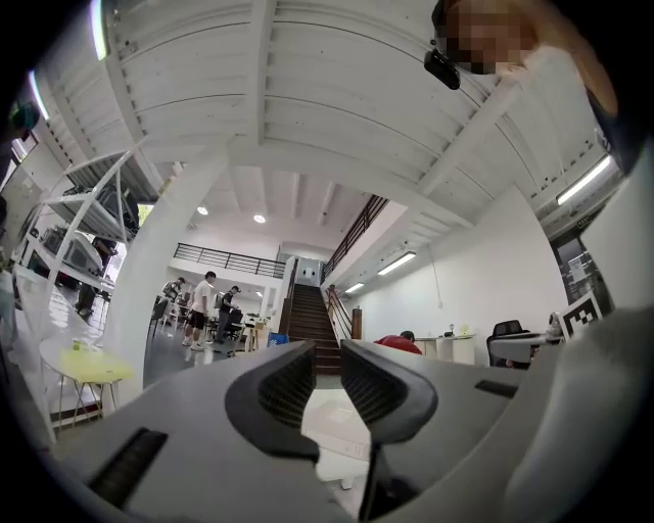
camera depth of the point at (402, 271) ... 3698 millimetres
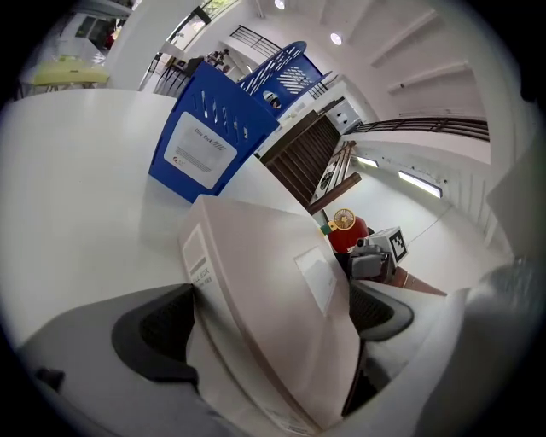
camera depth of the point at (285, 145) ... 2012 millimetres
